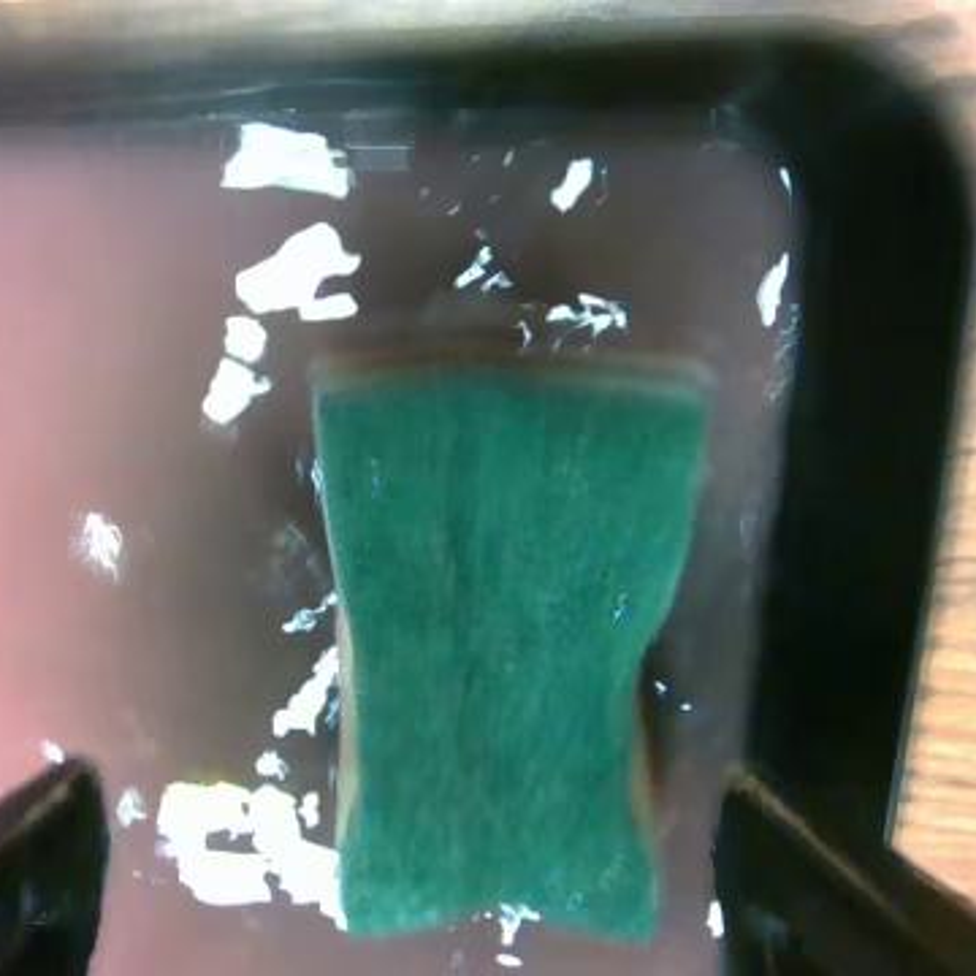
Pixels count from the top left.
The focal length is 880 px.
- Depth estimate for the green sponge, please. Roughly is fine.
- approx. 123 mm
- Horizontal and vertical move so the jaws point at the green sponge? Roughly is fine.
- right by 15 mm, up by 23 mm
